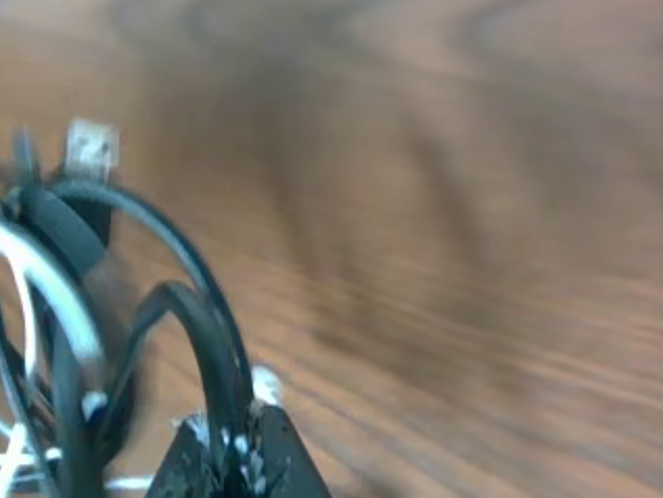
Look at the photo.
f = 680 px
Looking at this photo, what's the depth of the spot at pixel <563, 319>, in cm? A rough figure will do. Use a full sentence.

The camera sees the spot at pixel <563, 319> at a depth of 31 centimetres.

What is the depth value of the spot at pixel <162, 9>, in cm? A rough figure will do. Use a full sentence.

Relative to the camera, the spot at pixel <162, 9> sits at a depth of 50 centimetres.

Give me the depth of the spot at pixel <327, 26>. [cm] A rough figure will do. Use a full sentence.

Measured from the camera, the spot at pixel <327, 26> is 43 centimetres away.

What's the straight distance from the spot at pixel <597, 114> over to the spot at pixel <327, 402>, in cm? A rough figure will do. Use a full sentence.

The spot at pixel <327, 402> lies at a distance from the spot at pixel <597, 114> of about 19 centimetres.

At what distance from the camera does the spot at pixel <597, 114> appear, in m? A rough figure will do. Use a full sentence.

The camera sees the spot at pixel <597, 114> at a depth of 0.34 metres.

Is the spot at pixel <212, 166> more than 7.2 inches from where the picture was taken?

yep

